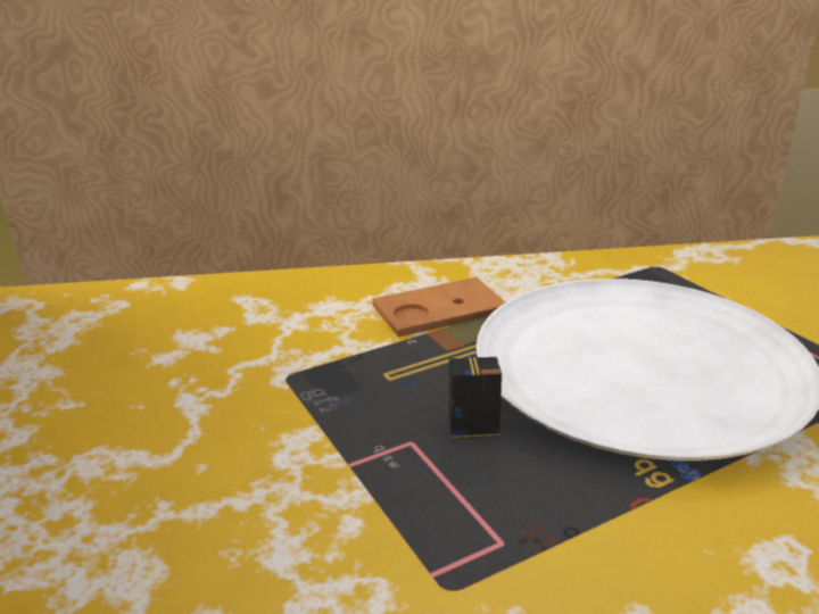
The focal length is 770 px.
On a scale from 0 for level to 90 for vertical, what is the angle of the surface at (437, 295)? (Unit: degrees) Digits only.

0

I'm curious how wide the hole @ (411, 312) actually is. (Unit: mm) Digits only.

32

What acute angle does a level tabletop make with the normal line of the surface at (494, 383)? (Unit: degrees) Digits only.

0

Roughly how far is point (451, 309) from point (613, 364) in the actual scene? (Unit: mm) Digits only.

154

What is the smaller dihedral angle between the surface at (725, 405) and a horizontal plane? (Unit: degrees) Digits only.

0

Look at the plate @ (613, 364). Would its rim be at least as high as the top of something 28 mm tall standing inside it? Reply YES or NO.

NO.

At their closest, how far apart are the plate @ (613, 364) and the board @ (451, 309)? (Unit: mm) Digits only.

13

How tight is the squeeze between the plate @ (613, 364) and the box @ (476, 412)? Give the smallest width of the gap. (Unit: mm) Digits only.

5

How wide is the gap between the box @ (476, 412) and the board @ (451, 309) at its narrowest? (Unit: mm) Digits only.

127

